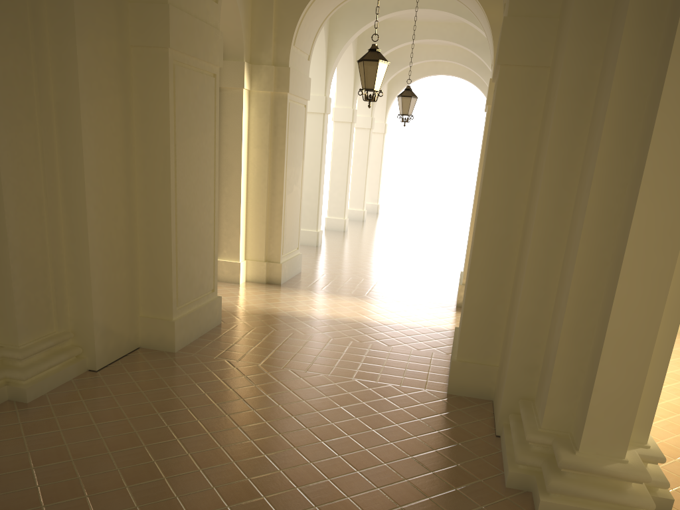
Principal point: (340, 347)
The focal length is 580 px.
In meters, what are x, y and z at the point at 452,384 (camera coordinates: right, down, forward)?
(1.33, 0.43, 6.88)

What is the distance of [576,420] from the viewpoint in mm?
4870

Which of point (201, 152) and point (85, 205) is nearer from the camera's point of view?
point (85, 205)

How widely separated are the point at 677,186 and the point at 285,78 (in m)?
8.29

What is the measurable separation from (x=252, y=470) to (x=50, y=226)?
3444 millimetres

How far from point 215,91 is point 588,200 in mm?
5404

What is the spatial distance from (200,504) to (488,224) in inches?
162

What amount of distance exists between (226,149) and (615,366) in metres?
8.54

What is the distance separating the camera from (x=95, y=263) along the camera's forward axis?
6.45 meters

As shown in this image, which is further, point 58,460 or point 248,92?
point 248,92

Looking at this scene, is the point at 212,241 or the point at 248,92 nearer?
the point at 212,241

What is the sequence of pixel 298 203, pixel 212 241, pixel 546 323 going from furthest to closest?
1. pixel 298 203
2. pixel 212 241
3. pixel 546 323

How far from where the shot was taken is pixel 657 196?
13.1ft

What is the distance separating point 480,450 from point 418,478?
0.90 meters

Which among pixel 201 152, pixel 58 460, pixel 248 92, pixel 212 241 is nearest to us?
pixel 58 460

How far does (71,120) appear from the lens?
232 inches

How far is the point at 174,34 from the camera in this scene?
6.47m

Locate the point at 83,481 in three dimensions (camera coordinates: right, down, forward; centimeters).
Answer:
(-204, 106, 462)

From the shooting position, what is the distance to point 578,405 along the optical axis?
490 cm

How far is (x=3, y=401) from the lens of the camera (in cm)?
582

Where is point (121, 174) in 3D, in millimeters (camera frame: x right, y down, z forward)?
(-2515, -1994, 6684)

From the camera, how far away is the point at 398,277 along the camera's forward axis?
43.9 feet

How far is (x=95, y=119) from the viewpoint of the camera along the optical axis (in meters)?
6.10
